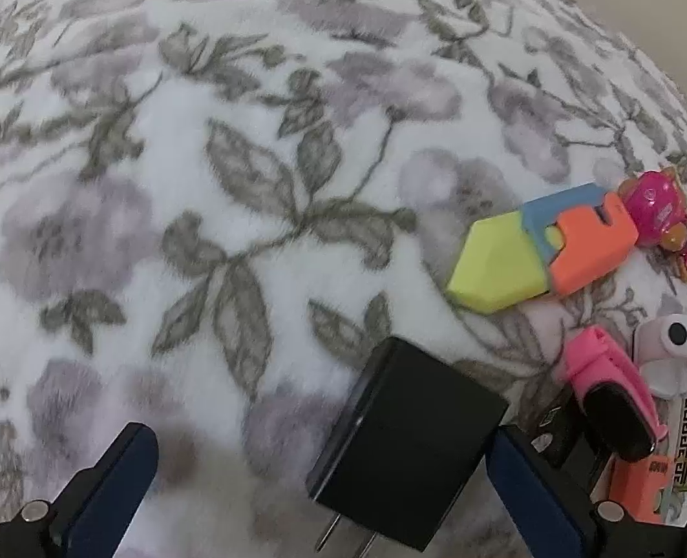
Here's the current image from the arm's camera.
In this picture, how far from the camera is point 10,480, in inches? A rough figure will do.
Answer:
4
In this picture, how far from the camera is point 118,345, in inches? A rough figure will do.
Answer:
5
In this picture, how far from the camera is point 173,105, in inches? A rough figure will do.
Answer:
6
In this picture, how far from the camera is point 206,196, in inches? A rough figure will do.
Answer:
6
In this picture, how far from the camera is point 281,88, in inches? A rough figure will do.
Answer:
7
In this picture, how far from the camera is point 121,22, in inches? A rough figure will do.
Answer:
7
